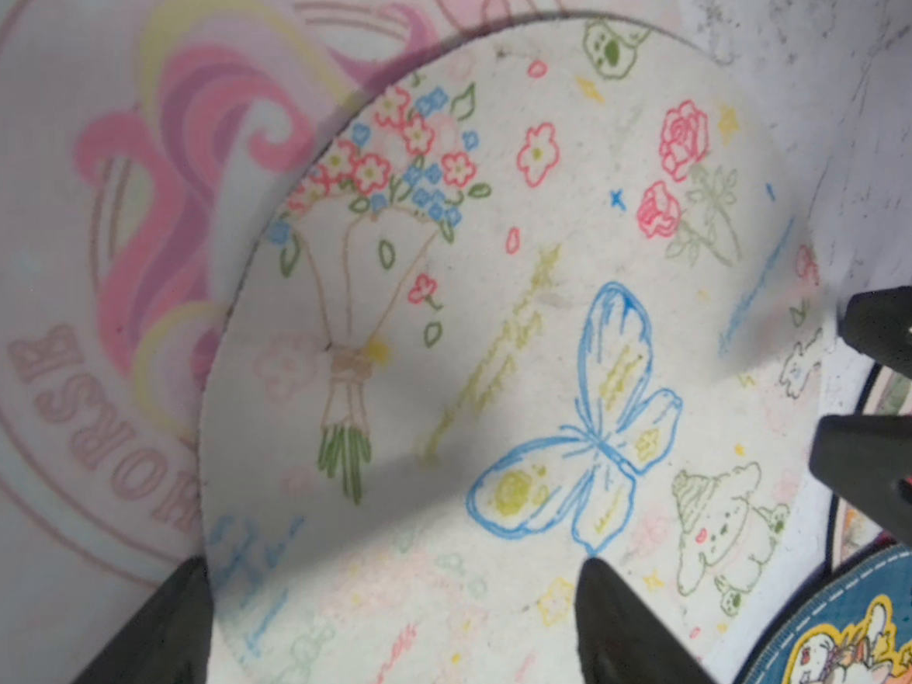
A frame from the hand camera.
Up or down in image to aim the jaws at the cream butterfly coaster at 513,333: up
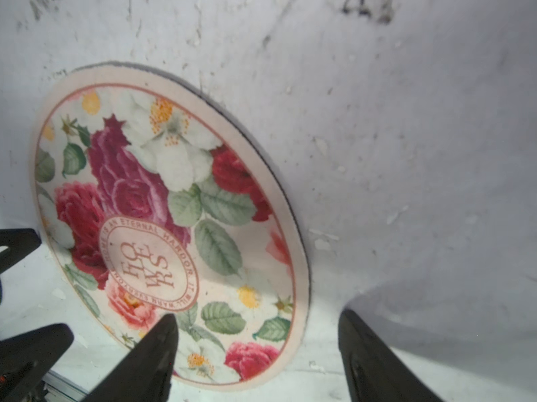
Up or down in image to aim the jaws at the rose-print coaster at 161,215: up
